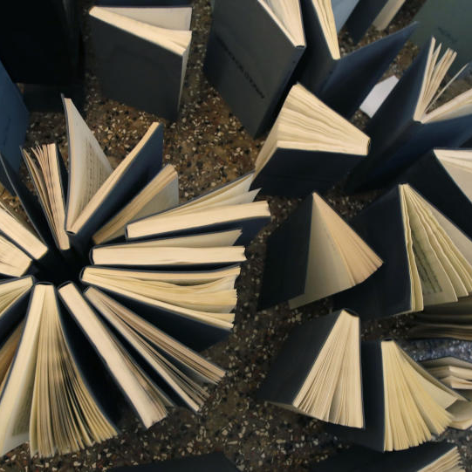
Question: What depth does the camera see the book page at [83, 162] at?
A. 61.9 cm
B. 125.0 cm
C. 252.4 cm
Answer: A

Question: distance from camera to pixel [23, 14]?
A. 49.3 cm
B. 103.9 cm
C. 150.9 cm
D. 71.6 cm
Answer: D

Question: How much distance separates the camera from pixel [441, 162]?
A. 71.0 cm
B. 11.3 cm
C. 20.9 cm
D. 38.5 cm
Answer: A

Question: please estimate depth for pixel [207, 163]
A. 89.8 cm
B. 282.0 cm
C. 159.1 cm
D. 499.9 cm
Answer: A

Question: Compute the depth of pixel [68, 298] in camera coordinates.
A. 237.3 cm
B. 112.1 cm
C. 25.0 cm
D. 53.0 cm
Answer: D

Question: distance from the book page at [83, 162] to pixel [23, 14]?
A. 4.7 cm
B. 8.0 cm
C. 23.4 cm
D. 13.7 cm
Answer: C

